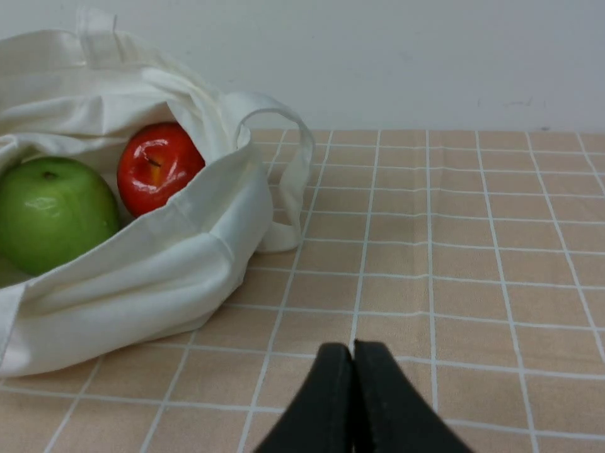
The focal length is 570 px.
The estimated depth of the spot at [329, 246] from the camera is 41.6 cm.
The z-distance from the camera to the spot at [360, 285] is 37.9 cm.
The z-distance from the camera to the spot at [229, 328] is 35.1 cm.
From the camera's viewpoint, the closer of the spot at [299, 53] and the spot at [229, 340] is the spot at [229, 340].
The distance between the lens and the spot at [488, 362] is 32.0 cm.
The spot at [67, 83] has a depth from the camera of 37.6 cm.
